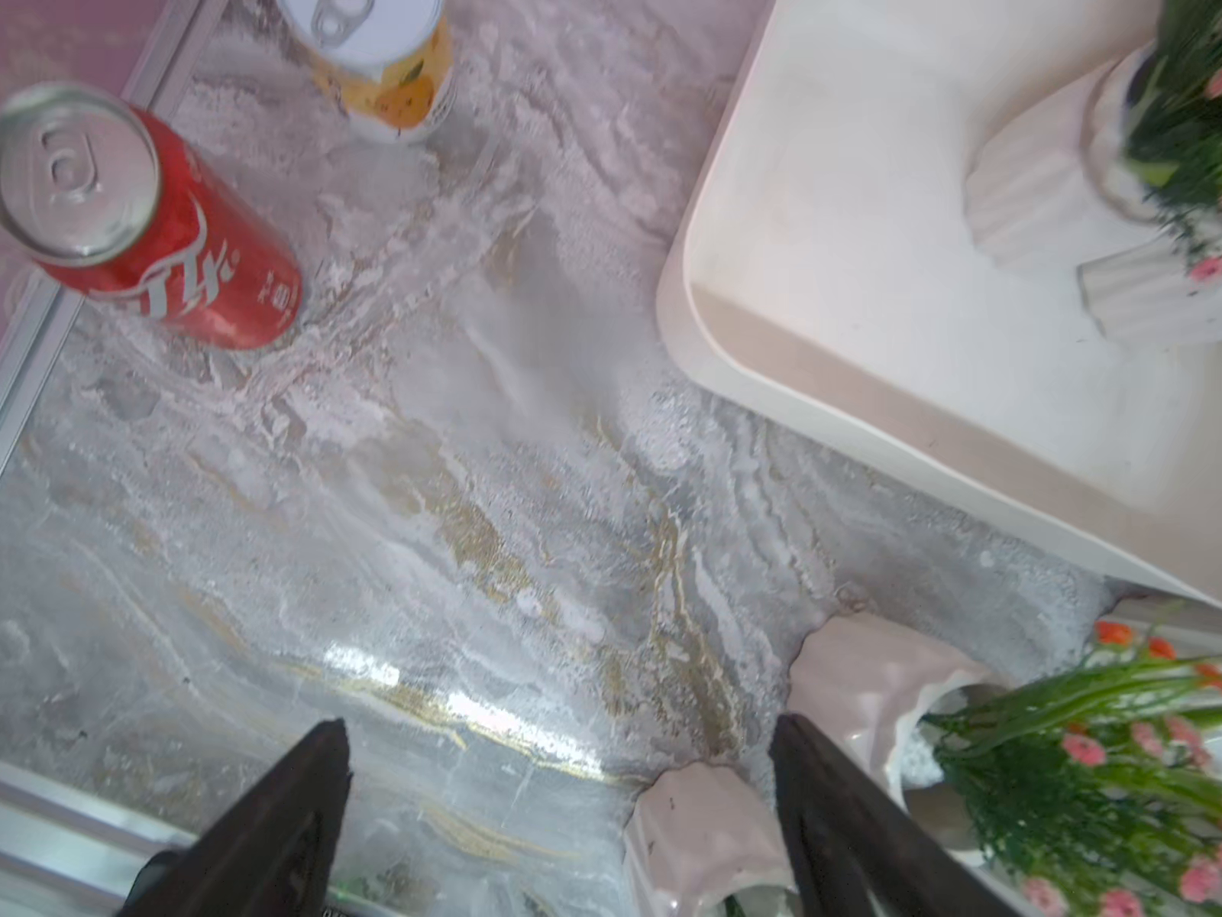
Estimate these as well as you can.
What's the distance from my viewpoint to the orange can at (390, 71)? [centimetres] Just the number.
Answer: 23.5
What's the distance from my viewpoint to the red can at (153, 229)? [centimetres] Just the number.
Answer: 17.0
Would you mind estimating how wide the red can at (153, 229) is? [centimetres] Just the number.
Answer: 6.0
